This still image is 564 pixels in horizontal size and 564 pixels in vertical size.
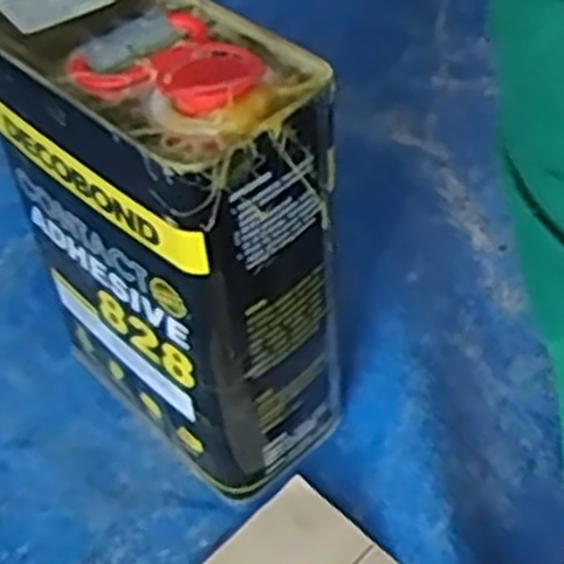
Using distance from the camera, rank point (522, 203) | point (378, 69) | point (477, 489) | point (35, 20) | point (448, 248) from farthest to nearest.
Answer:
point (378, 69) → point (448, 248) → point (477, 489) → point (35, 20) → point (522, 203)

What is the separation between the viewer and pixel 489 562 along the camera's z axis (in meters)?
0.48

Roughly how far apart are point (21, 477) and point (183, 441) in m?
0.10

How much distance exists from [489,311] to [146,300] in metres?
0.26

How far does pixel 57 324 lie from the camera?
619mm

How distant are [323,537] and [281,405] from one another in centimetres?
7.8

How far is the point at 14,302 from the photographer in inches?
24.92

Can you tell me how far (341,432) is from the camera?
55.5cm

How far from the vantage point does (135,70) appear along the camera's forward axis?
0.40 meters

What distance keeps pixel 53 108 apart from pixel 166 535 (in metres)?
0.24

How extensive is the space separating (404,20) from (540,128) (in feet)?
1.80

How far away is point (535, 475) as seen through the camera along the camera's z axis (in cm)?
53.1

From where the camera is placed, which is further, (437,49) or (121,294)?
(437,49)

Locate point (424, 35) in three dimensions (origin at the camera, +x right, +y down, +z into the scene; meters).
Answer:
(0.127, -0.221, 0.820)

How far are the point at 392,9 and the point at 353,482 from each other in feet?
1.56

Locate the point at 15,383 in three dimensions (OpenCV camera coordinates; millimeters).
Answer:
(-157, 59, 589)

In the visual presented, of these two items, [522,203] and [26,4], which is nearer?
[522,203]

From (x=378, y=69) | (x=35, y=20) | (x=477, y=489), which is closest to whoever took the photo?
(x=35, y=20)

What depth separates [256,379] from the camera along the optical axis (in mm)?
463

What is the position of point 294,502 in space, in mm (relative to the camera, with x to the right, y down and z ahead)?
(8, 119, 522)

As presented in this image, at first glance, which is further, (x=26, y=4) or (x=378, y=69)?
(x=378, y=69)

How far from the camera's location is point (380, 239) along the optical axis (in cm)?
63.6

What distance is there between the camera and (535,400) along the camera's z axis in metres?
0.56
